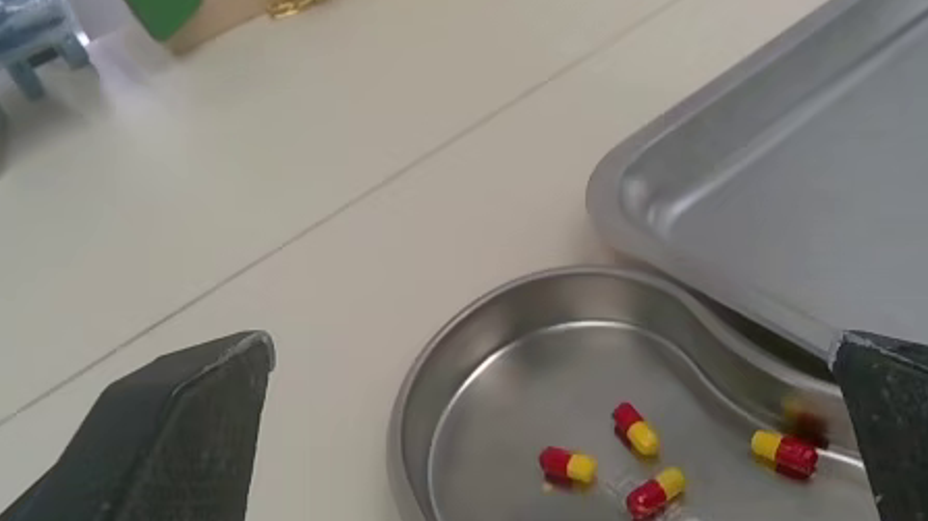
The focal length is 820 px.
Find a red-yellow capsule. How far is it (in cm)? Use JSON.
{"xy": [663, 488], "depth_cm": 22.3}
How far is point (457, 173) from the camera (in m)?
0.386
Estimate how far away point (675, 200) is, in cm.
32.5
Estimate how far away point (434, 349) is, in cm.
26.2
